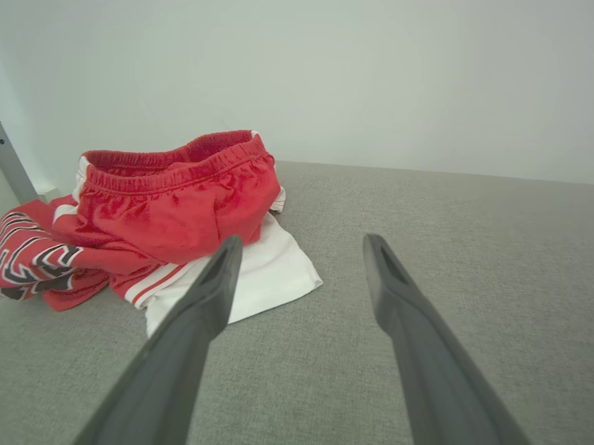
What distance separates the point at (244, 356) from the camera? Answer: 0.206 m
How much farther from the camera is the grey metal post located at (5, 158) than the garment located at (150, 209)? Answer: 0.510 m
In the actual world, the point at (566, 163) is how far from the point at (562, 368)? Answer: 0.584 m
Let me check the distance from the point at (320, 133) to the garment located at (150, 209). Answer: 0.483 m
